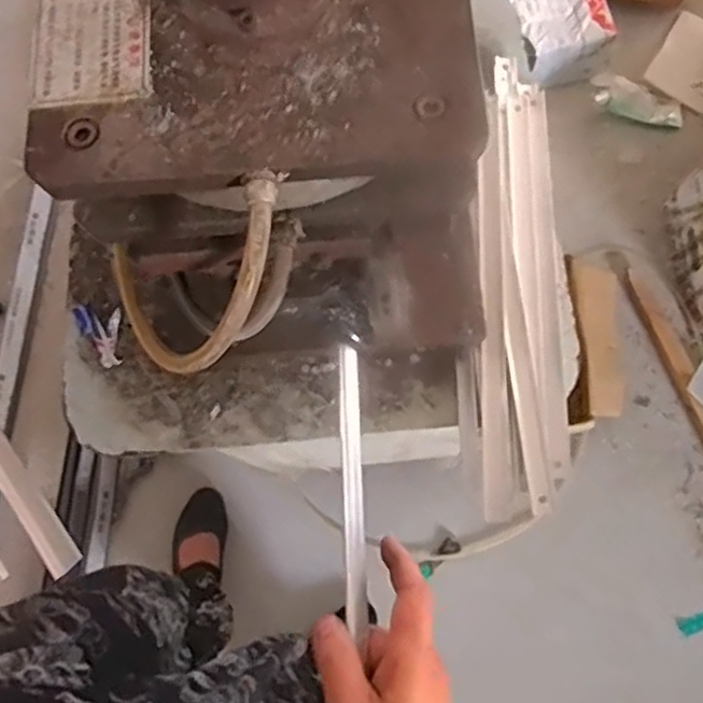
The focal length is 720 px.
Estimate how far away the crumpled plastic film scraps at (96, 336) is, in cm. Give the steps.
Edge pixels: (115, 309), (115, 367)
Real size ≈ 4.8 cm
Apparent size = 367 - 309 = 58 px
Depth = focal length × real size / apparent size = 720 × 4.8 / 58 = 59.6 cm
